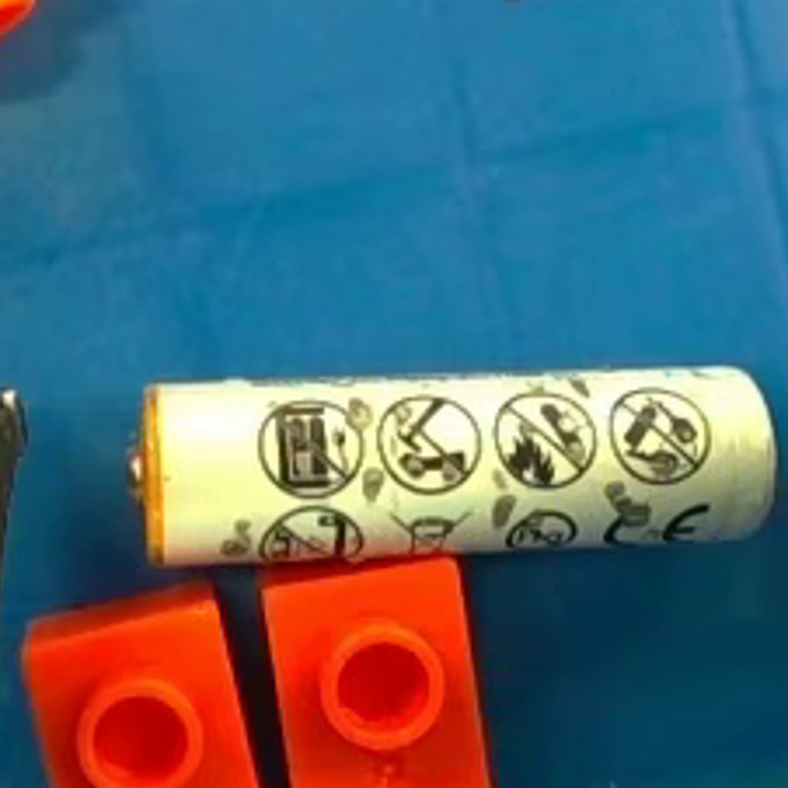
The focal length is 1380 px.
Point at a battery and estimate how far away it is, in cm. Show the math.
Pixel: (395, 465)
Edges: (138, 475), (775, 456)
Size in pixels = sqrt((775 - 138)^2 + (475 - 456)^2) = 637 px
Real size ≈ 5.4 cm
Distance from the camera = focal length * real size / size in pixels = 1380 * 5.4 / 637 = 11.7 cm
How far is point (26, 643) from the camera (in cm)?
10.9
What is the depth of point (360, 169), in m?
0.120
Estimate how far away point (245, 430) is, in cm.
11.0
